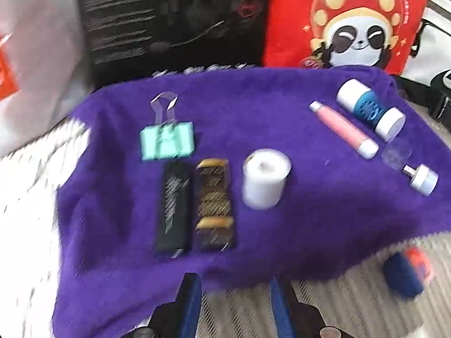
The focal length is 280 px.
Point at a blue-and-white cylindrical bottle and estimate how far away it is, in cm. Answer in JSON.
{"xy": [371, 108], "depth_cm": 25.4}
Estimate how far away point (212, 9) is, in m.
0.24
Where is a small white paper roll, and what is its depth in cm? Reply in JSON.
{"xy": [266, 179], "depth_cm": 18.3}
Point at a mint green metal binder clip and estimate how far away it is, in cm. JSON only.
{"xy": [166, 140], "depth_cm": 22.4}
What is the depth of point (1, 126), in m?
0.20
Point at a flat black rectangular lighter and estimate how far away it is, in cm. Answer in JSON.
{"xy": [175, 209], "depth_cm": 18.7}
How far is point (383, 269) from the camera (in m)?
0.18
